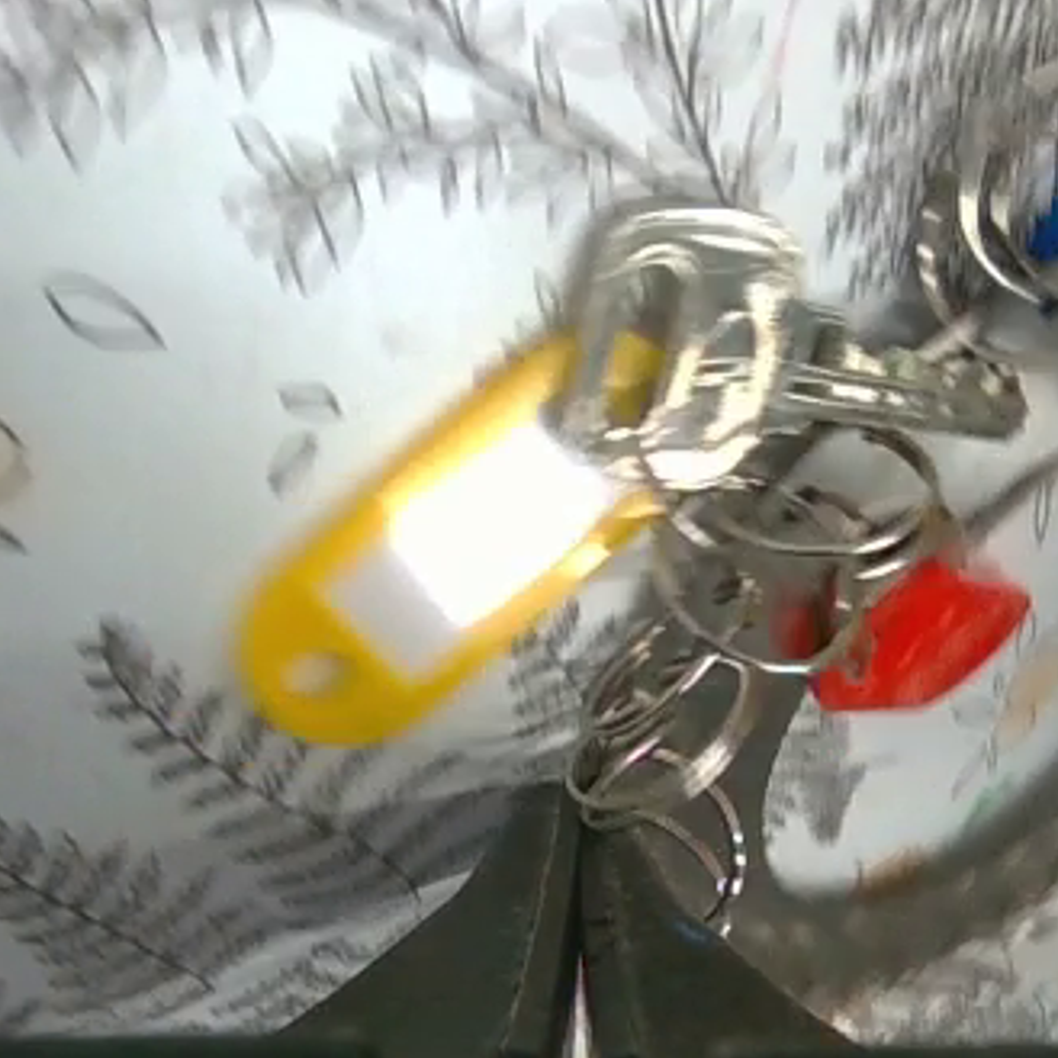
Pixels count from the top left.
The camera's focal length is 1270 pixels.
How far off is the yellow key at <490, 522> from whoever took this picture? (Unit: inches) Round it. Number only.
5

